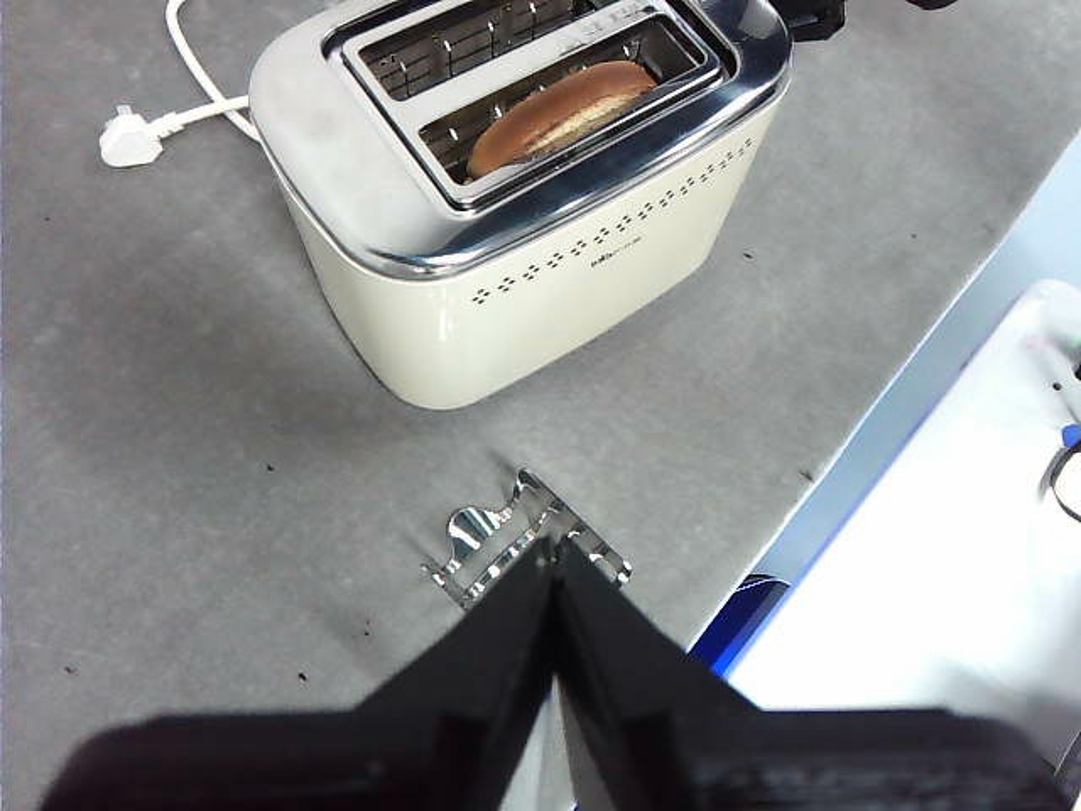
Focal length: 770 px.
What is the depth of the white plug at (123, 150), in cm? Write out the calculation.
Actual span ~ 3.9 cm
Opposite edges: (111, 166), (145, 122)
Span in the image = sqrt((145 - 111)**2 + (166 - 122)**2) = 56 px
Depth = focal length * actual span / span in the image = 770 * 3.9 / 56 = 53.6 cm
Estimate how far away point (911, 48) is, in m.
0.628
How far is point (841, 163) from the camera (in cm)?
57.9
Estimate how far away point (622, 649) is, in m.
0.091
